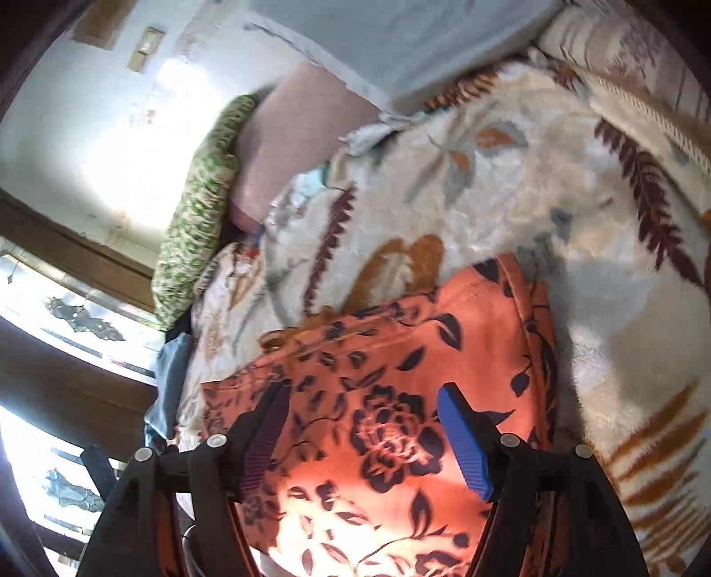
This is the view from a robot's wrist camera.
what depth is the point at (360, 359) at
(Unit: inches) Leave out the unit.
8.5

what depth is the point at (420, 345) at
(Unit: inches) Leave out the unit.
7.2

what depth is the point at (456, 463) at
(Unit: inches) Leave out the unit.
5.1

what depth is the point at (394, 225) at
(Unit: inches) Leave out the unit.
11.4

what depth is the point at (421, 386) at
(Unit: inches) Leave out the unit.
6.6

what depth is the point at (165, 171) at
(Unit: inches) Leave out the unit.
29.6

